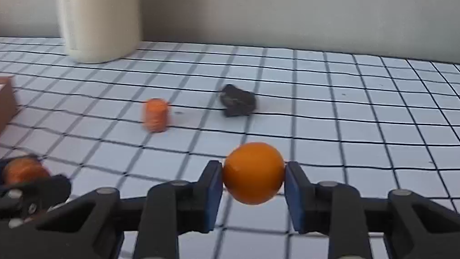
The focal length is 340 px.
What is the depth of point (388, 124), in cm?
35.7
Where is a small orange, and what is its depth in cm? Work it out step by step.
Position in the image: (253, 175)
Edges: (253, 142), (253, 204)
Apparent size = 204 − 142 = 62 px
Real size ≈ 2.7 cm
Distance from the camera = focal length × real size / apparent size = 340 × 2.7 / 62 = 14.8 cm
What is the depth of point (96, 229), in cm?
6.7
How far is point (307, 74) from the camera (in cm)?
46.6
